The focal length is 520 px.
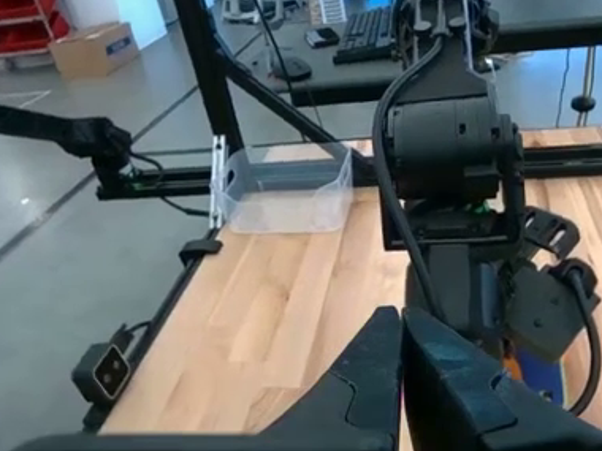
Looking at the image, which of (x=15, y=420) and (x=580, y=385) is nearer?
(x=580, y=385)

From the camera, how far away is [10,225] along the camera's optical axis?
116.48 inches

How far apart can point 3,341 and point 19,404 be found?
40.5 cm

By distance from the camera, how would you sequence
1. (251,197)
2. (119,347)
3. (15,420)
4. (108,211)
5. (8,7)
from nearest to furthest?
(119,347) → (251,197) → (15,420) → (108,211) → (8,7)

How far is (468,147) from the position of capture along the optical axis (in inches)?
10.83

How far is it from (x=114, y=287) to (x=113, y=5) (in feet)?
13.81

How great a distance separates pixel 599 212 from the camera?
0.67m

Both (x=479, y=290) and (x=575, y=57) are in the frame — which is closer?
(x=479, y=290)

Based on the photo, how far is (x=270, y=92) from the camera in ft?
2.65

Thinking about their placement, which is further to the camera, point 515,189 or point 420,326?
point 515,189

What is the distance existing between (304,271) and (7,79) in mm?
5992

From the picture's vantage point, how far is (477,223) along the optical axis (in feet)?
0.96

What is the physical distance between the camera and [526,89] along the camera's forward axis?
322.4 cm

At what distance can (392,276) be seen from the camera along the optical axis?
642 millimetres

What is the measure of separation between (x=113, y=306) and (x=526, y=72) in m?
3.05

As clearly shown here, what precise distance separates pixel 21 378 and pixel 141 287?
543 mm

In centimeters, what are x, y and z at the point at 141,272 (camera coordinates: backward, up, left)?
(-233.5, -21.1, 68.9)

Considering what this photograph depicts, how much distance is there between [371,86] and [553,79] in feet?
9.01

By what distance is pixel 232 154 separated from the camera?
34.01 inches

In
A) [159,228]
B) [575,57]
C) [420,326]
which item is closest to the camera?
[420,326]

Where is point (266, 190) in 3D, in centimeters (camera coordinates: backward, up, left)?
(-89.1, 5.9, 5.5)

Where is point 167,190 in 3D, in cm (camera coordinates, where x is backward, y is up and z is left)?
(-95.7, 6.2, 23.7)

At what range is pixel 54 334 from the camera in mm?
2083
